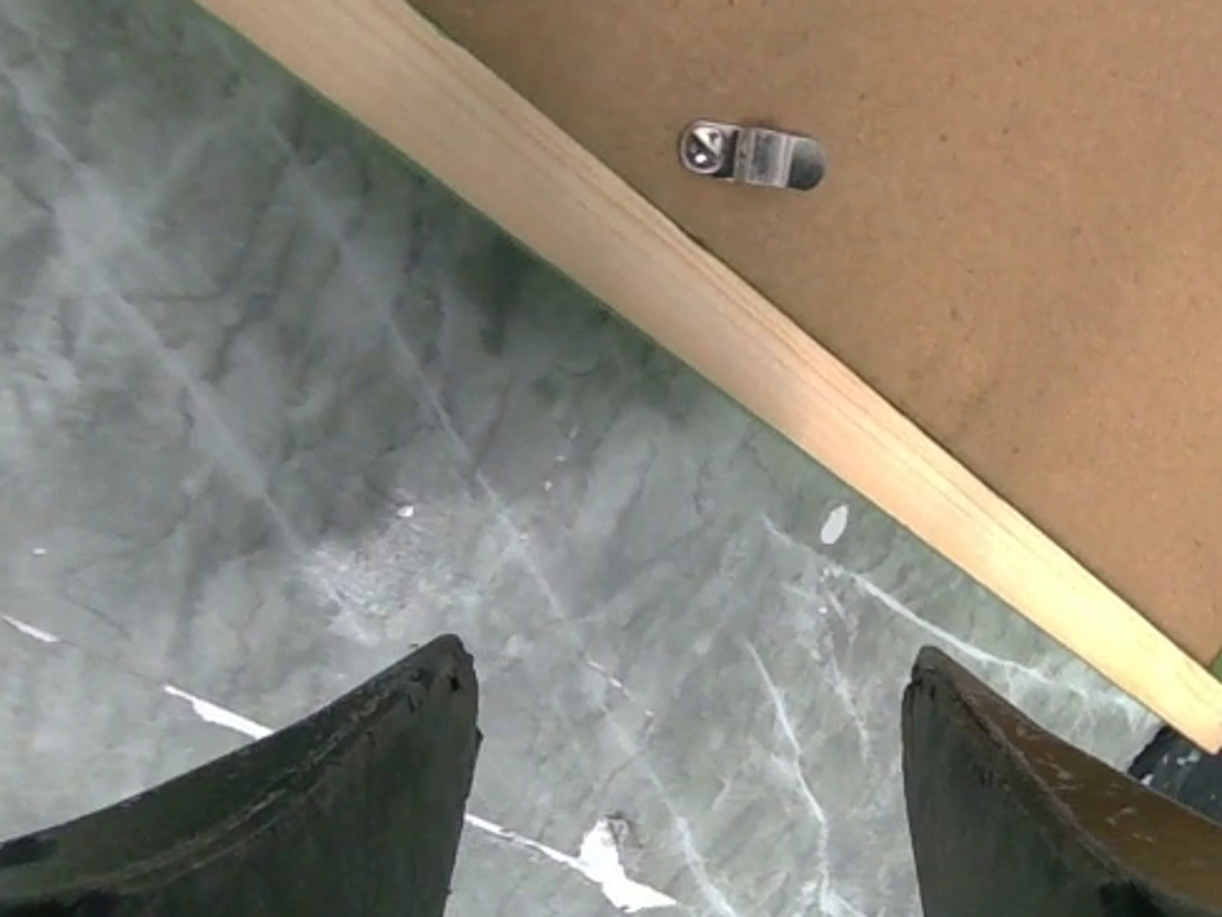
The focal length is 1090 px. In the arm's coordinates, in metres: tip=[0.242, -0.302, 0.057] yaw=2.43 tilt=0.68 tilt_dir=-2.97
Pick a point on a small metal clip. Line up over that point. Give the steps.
Small metal clip: at (732, 154)
Where the gripper would land: (577, 549)
Error right in the picture ~ 0.020 m
Error up in the picture ~ 0.066 m
Picture right, in the arm's axes = (cos(yaw), sin(yaw)) = (cos(2.43), sin(2.43)) = (-0.757, 0.653)
Picture up, in the arm's axes = (-sin(yaw), cos(yaw)) = (-0.653, -0.757)
Move = error right * picture right + error up * picture up = 0.020 * (-0.757, 0.653) + 0.066 * (-0.653, -0.757) = (-0.058, -0.037) m
New position = tip + move = (0.242, -0.302) + (-0.058, -0.037) = (0.184, -0.339) m
Distance to move = sqrt((-0.058)**2 + (-0.037)**2) = 0.069 m
Lined up before moving (within 0.02 m)? 0.069 >= 0.02, so no
